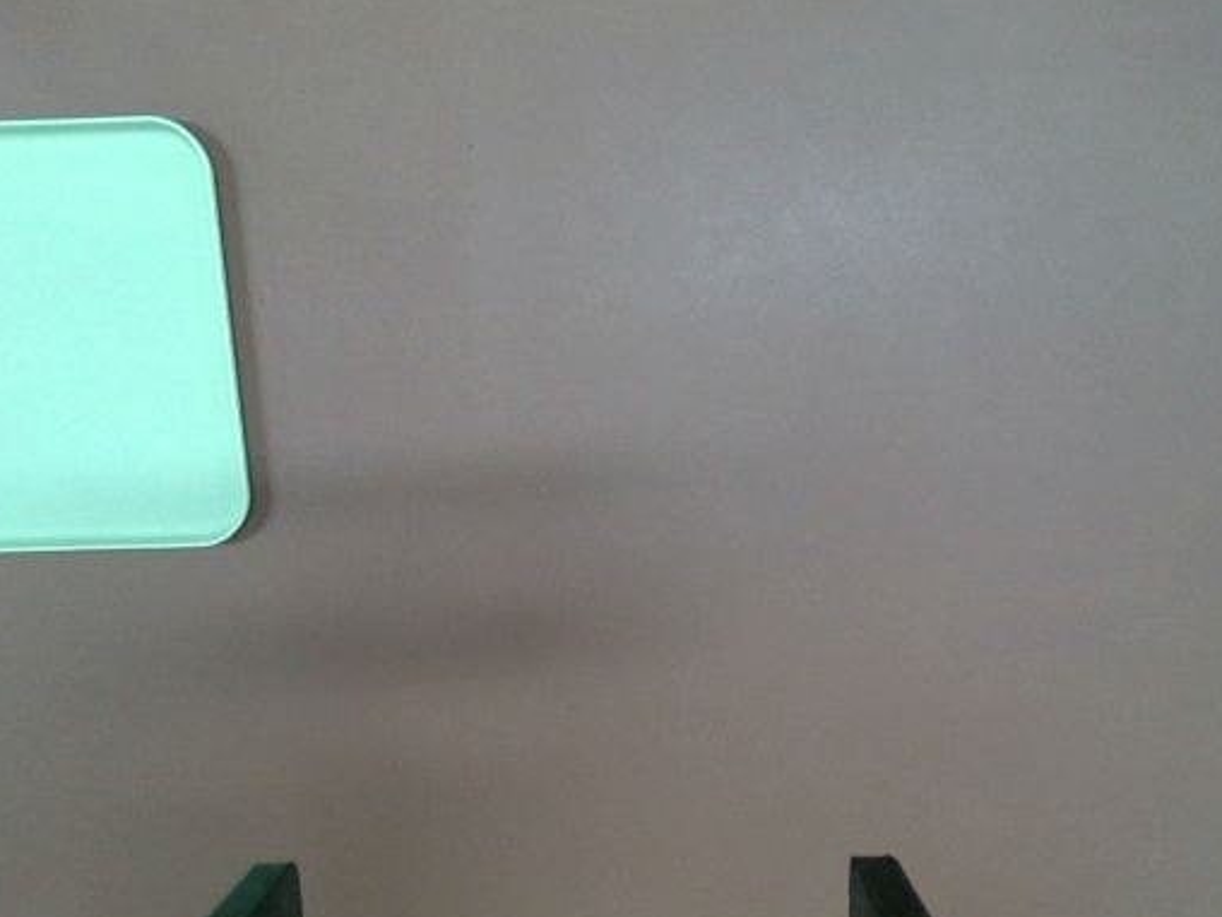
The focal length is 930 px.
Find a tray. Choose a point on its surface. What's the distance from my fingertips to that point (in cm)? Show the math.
Where the fingertips would meet: at (577, 872), depth: about 16.4 cm
Tray: at (51, 407), depth: about 59.8 cm
Forward = object depth - fingertip depth = 59.8 - 16.4 = 43.4 cm
Right of the fingertips: about -36.9 cm
Down from the fingertips: about -14.1 cm
Distance = sqrt(forward^2 + right^2 + down^2) = sqrt(43.4^2 + (-36.9)^2 + (-14.1)^2) = 58.7 cm
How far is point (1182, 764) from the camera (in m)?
0.637
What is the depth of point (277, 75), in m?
0.556
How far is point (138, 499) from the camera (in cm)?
61.0
